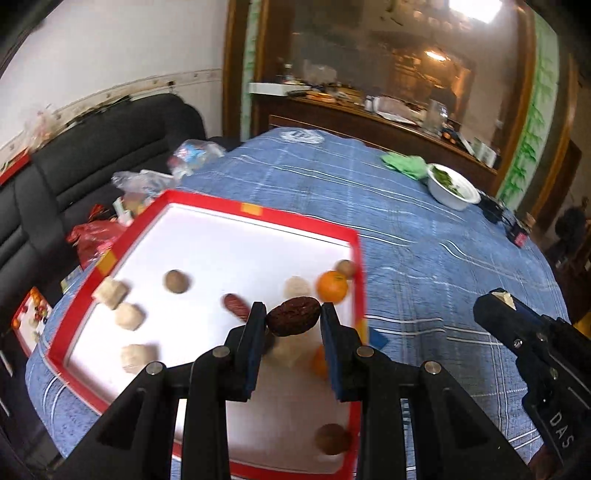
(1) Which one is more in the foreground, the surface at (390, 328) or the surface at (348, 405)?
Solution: surface at (348, 405)
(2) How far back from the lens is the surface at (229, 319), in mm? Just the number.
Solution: 179
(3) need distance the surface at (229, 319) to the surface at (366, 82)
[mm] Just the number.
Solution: 1085
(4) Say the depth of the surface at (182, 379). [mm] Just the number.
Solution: 63
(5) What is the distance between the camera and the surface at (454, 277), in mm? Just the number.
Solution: 251
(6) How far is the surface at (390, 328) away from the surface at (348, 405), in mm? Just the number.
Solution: 88
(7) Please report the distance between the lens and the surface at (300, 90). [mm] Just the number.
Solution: 822
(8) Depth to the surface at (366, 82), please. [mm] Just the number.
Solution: 783
